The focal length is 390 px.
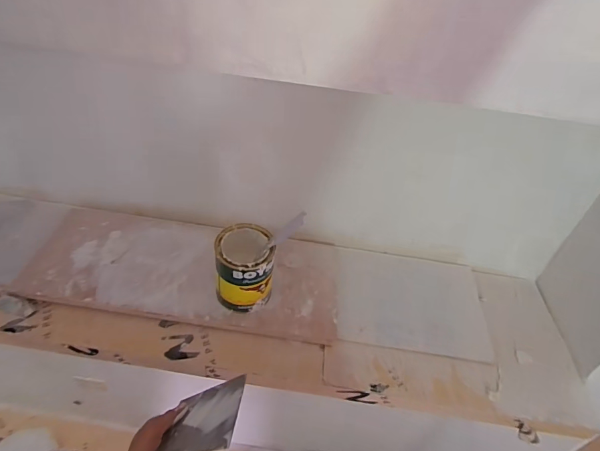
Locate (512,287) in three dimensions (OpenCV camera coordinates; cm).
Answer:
(47.0, 13.7, 89.0)

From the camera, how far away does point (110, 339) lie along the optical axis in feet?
2.275

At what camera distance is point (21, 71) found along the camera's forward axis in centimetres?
78.1

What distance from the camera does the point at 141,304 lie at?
704 mm

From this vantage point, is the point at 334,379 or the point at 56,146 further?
the point at 56,146

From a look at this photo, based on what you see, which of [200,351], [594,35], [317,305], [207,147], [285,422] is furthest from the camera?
[285,422]

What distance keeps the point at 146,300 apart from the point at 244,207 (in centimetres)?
31.6

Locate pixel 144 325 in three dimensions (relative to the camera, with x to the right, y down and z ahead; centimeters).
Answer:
(-28.7, 18.4, 70.6)

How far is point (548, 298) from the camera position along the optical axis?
0.882 m

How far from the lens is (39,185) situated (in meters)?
0.910

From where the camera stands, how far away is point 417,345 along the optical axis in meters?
0.747

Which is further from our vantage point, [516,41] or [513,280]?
[513,280]

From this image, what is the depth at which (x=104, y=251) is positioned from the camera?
79.4cm

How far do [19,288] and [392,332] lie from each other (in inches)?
28.05

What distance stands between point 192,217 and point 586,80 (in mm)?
806

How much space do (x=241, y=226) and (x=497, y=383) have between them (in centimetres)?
53.4

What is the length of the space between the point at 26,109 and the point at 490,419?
3.683ft

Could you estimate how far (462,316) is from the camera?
2.647 feet

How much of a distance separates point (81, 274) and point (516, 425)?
841 mm

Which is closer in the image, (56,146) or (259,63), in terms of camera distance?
(259,63)

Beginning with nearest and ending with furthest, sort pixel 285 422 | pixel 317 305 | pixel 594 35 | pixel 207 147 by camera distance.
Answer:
pixel 594 35 < pixel 317 305 < pixel 207 147 < pixel 285 422

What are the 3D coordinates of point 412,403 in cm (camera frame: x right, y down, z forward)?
(19.2, 30.6, 68.4)

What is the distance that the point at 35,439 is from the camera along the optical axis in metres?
1.484
